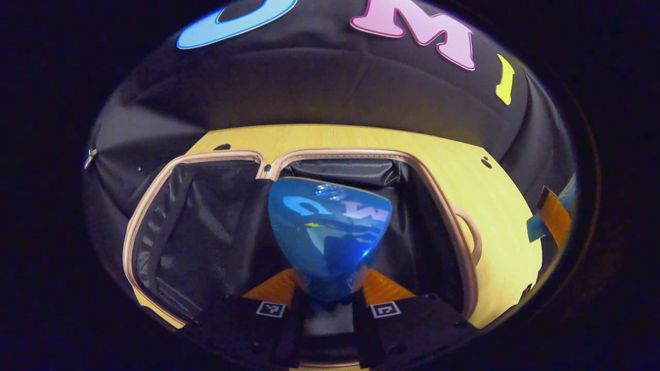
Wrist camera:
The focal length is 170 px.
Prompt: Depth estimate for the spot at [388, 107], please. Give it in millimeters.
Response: 372 millimeters

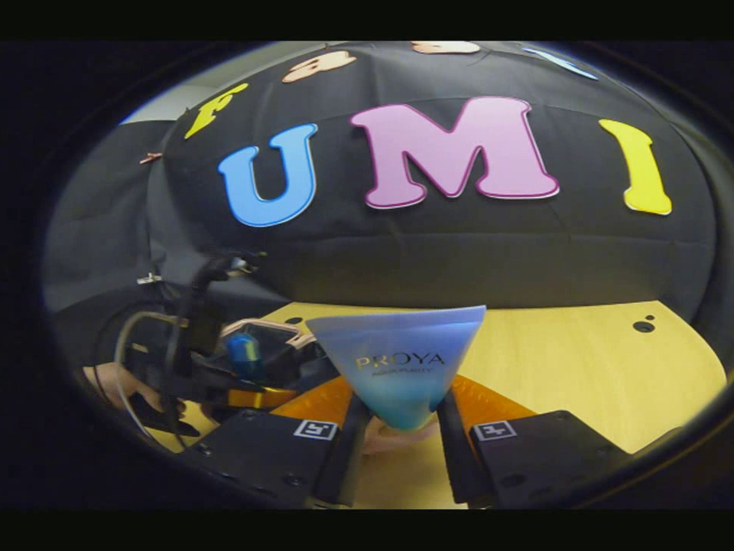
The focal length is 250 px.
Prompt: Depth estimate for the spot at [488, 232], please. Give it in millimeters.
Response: 422 millimeters

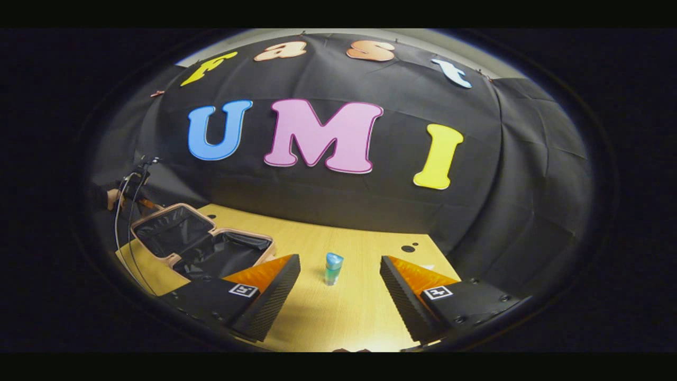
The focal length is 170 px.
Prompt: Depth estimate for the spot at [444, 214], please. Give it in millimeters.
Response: 634 millimeters

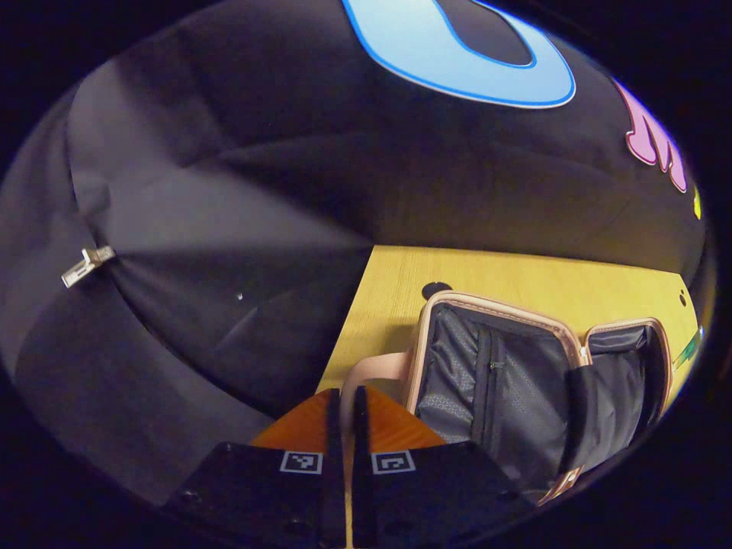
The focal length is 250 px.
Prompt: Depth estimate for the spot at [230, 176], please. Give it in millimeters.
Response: 322 millimeters

